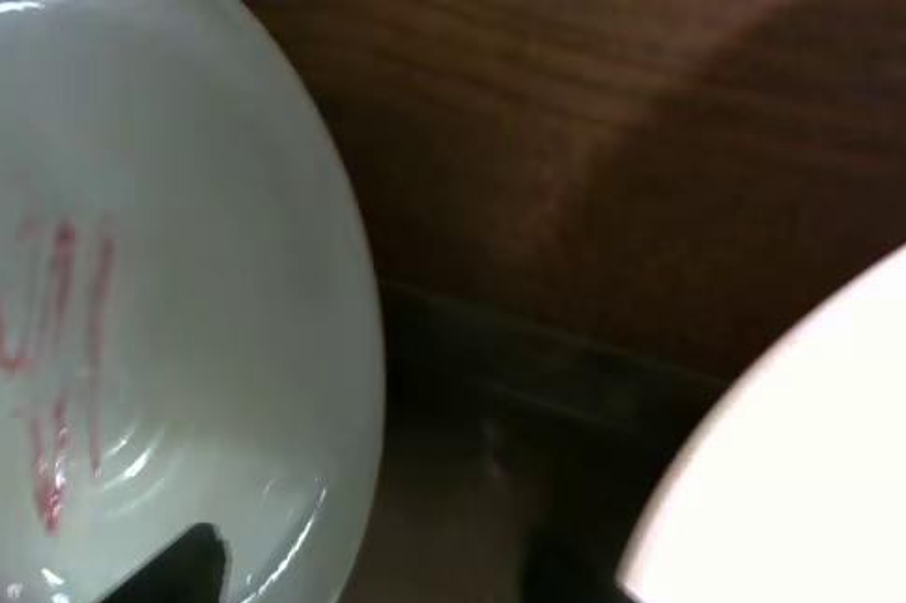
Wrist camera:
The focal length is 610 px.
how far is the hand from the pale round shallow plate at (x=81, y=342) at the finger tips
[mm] 85
